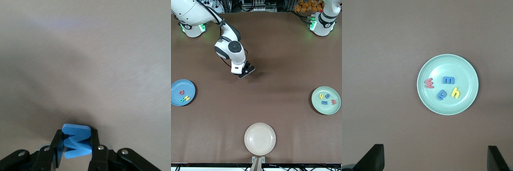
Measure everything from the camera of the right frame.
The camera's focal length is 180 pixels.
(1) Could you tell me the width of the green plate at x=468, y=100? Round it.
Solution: 0.20 m
